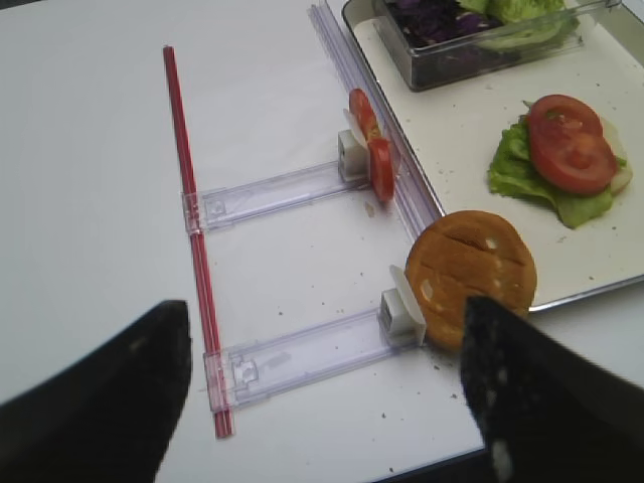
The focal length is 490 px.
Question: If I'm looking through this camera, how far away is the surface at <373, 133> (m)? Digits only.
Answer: 0.365

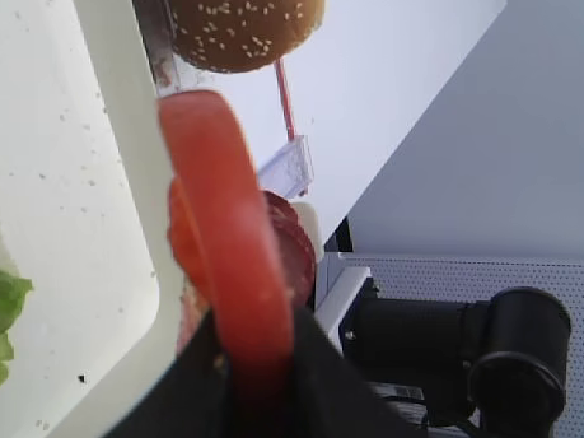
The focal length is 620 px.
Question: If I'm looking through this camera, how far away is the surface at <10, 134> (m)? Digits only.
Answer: 0.230

